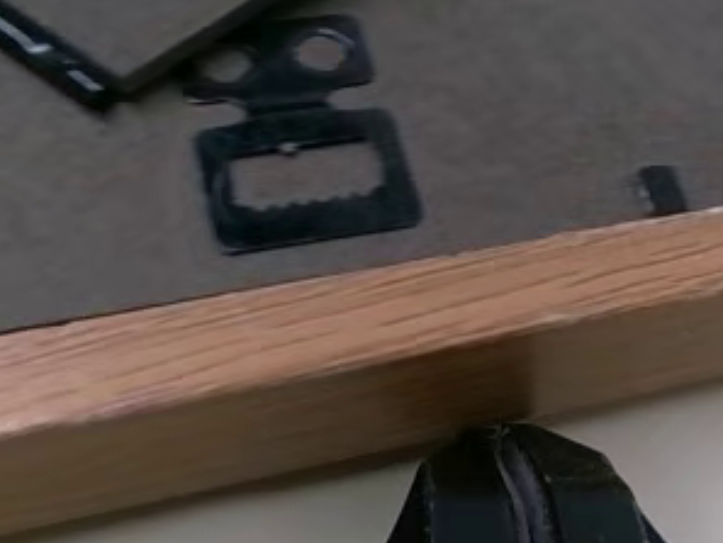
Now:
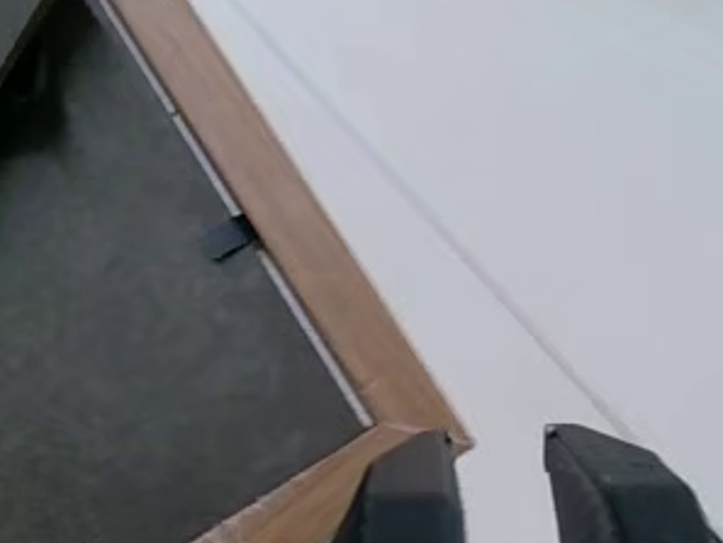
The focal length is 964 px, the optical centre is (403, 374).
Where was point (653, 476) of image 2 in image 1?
on the gripper
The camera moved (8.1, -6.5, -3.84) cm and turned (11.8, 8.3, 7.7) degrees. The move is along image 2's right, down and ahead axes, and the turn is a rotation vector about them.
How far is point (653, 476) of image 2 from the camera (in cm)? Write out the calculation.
Match in image 1: it moves with the camera, so can't triangulate
Estimated depth ≈ 7.9 cm
